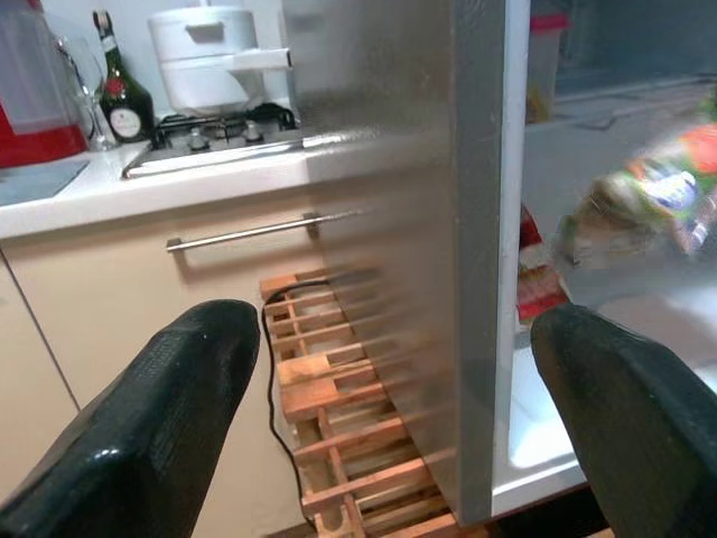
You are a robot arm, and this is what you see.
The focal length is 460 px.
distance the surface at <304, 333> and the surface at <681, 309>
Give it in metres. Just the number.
0.354

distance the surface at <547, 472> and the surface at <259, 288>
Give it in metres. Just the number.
0.467

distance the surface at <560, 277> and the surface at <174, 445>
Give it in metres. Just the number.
0.339

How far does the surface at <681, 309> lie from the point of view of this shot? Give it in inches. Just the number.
14.9

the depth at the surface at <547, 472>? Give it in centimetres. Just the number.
28.7

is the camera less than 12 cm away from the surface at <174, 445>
yep

